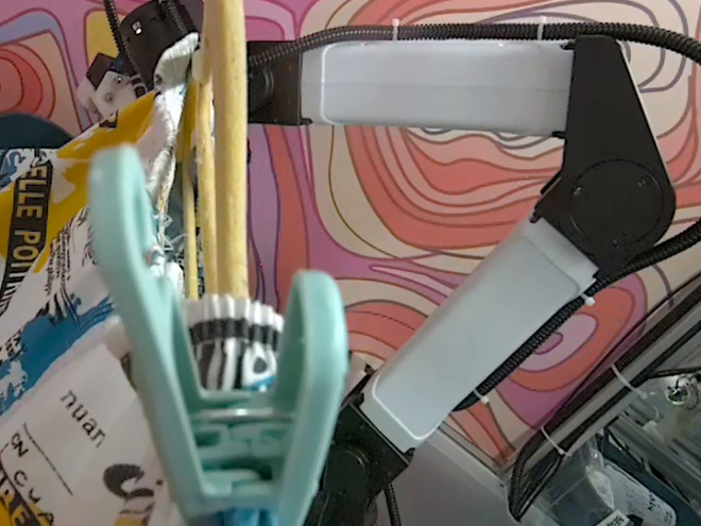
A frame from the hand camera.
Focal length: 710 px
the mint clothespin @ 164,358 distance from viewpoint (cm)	8.3
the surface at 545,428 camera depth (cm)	91.1
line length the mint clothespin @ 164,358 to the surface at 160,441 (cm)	1.0
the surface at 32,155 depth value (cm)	30.3
